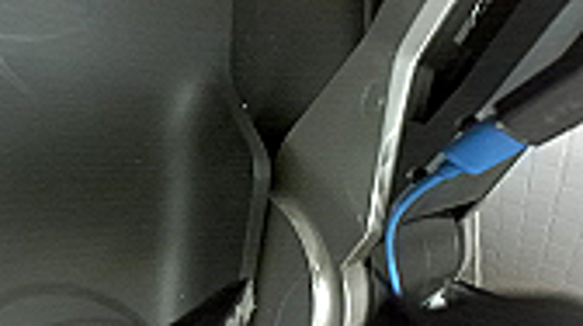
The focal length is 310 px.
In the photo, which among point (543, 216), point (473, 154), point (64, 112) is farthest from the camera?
point (543, 216)

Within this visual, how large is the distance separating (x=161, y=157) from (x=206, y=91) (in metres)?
0.046

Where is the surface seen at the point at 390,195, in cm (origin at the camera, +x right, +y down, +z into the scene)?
(4.9, 1.1, 14.7)

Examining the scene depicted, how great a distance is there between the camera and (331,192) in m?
0.161

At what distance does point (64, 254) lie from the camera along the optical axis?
15.3 cm

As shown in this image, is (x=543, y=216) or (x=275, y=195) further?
(x=543, y=216)

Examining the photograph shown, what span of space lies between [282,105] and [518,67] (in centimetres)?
17.0

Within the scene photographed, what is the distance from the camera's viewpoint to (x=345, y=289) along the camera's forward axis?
158 millimetres

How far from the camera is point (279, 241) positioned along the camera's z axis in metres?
0.175

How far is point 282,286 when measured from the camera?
0.176 m

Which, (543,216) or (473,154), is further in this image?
(543,216)

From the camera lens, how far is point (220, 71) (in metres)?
0.190

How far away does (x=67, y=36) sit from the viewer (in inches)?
5.50

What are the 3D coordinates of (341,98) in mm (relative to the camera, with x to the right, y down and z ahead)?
(28, -38, 162)

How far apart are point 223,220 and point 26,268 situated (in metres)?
0.094

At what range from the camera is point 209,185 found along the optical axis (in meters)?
0.179

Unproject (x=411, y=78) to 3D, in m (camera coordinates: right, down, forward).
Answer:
(0.058, -0.044, 0.146)

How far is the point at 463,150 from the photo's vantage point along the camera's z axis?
11.0 cm

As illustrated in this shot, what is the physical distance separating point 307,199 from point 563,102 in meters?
0.111

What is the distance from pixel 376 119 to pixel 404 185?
34 mm

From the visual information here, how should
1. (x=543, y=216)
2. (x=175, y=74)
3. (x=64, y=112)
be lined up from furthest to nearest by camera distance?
(x=543, y=216) > (x=175, y=74) > (x=64, y=112)

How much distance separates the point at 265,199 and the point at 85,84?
0.104 metres

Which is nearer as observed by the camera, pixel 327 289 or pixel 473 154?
pixel 473 154
